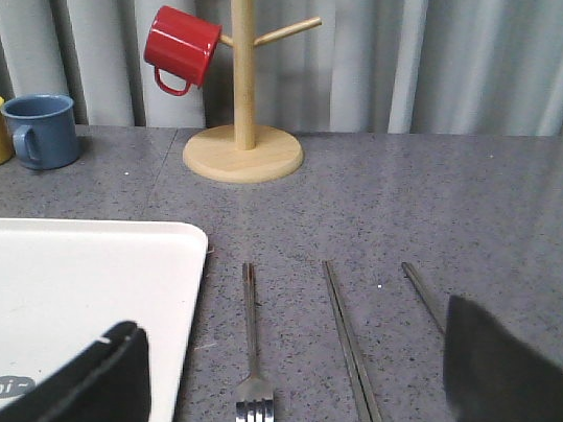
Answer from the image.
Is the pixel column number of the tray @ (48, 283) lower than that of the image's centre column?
yes

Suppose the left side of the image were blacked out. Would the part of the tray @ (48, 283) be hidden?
yes

